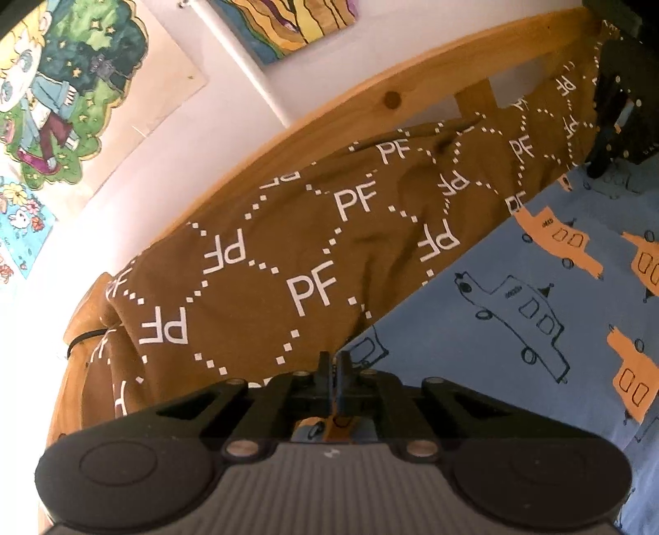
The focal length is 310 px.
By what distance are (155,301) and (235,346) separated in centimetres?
6.2

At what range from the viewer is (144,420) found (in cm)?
6.2

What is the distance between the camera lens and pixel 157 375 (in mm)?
148

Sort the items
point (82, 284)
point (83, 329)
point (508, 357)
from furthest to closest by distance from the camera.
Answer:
1. point (82, 284)
2. point (83, 329)
3. point (508, 357)

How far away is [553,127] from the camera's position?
241 mm

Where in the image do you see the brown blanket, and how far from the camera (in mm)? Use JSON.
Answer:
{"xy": [288, 264], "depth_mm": 200}

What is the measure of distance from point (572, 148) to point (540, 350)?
0.823ft

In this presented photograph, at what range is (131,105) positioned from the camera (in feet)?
0.775

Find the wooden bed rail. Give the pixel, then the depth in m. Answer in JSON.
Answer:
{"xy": [371, 107], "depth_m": 0.260}

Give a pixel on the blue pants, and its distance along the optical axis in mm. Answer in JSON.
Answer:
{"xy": [536, 296], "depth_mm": 170}

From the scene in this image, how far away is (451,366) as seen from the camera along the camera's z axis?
0.155 m

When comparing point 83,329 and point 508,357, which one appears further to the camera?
point 83,329

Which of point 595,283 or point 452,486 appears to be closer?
point 452,486

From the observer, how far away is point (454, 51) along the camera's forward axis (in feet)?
0.776

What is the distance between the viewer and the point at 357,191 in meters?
0.218

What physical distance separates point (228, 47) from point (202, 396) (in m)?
0.330

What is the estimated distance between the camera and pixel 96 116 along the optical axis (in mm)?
225

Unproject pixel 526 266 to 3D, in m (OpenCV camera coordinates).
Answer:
(0.136, -0.013, 0.185)

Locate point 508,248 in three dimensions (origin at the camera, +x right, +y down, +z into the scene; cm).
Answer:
(12.9, -2.7, 19.8)

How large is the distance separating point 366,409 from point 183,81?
1.126ft
